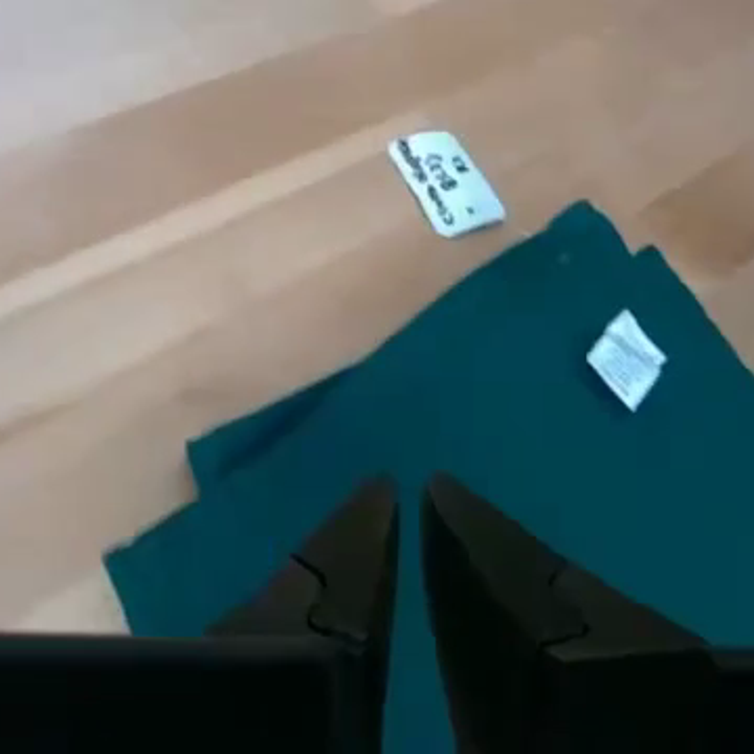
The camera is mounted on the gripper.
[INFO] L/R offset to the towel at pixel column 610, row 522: right: 8.5 cm
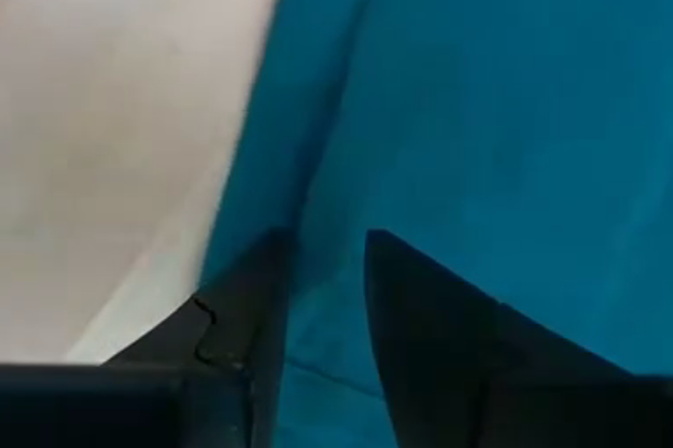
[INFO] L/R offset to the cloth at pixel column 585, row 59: right: 7.2 cm
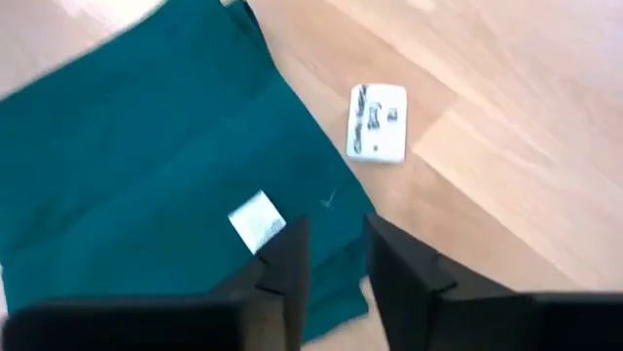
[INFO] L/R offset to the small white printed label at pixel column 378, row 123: right: 3.1 cm
